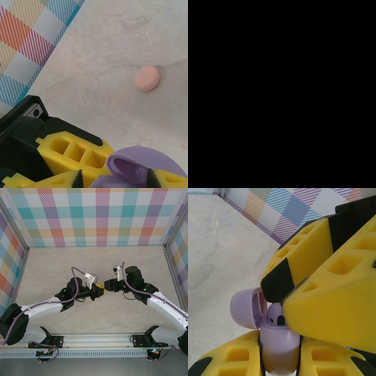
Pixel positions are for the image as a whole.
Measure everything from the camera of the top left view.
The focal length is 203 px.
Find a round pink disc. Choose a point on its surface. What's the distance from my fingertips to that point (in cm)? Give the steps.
Where the fingertips would meet: at (114, 180), depth ~ 9.3 cm
Round pink disc: at (147, 78), depth ~ 36.7 cm
Forward = object depth - fingertip depth = 36.7 - 9.3 = 27.4 cm
Right of the fingertips ~ 6.4 cm
Down from the fingertips ~ -8.2 cm
Straight-line distance = sqrt(forward**2 + right**2 + down**2) = sqrt(27.4**2 + 6.4**2 + (-8.2)**2) = 29.3 cm
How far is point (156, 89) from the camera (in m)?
0.368
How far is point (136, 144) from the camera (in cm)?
34.8
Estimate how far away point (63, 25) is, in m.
0.724
